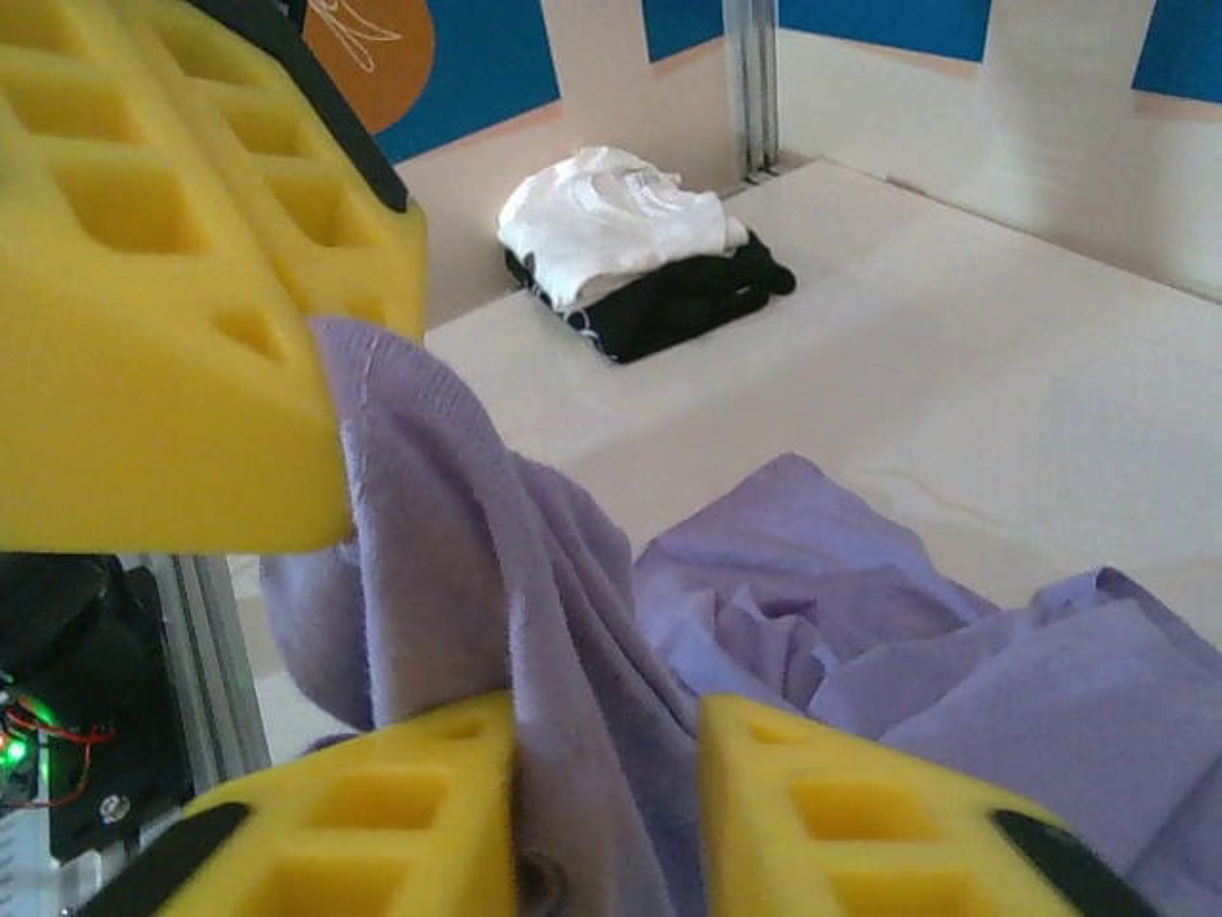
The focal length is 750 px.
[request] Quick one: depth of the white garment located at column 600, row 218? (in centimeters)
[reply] In camera coordinates, the white garment located at column 600, row 218 has a depth of 68.1 cm.
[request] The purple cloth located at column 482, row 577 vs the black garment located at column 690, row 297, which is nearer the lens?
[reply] The purple cloth located at column 482, row 577 and the black garment located at column 690, row 297 differ in depth, and the closer of them is the purple cloth.
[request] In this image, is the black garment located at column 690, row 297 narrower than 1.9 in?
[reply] No.
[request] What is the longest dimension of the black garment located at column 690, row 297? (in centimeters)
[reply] The estimate for the length of the black garment located at column 690, row 297 is 17.5 cm.
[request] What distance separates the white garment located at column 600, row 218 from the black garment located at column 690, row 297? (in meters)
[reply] The vector from the white garment located at column 600, row 218 to the black garment located at column 690, row 297 has a length of 0.130 m.
